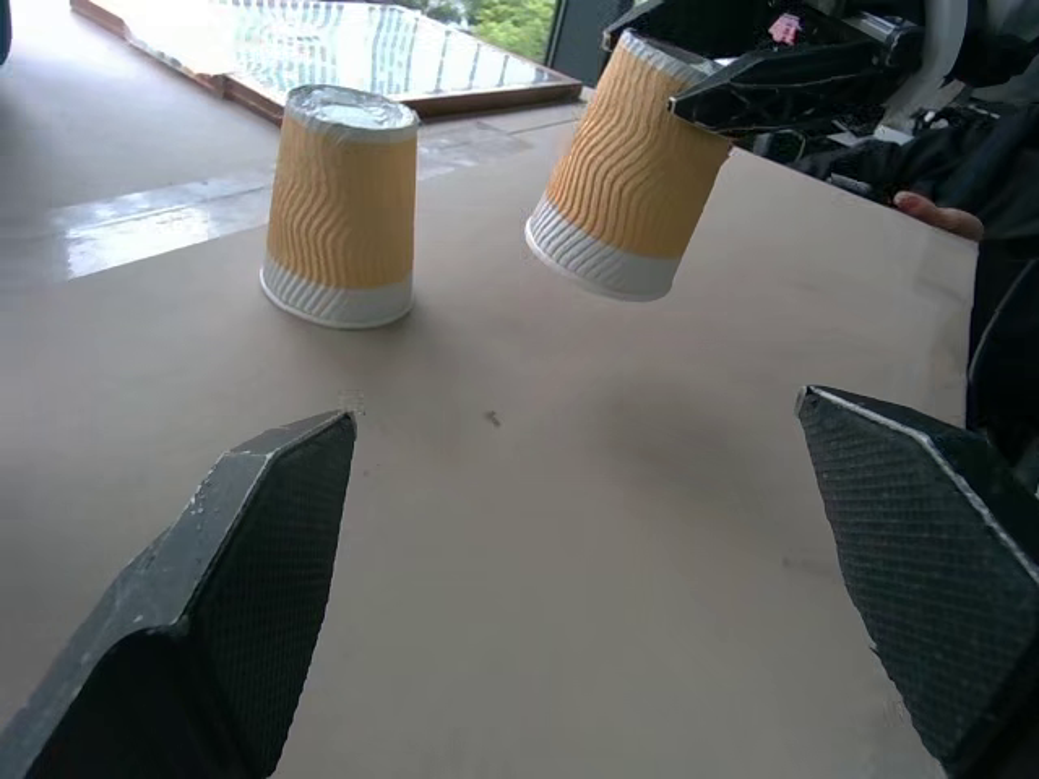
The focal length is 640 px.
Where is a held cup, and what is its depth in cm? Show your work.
Location: (629, 169)
Opposite edges: (584, 286), (686, 52)
Apparent size = sqrt((686 - 584)**2 + (286 - 52)**2) = 255 px
True size ~ 9.2 cm
Depth = focal length * true size / apparent size = 640 * 9.2 / 255 = 23.1 cm
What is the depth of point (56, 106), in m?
0.40
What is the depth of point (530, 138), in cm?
56.5
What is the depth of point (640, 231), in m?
0.25
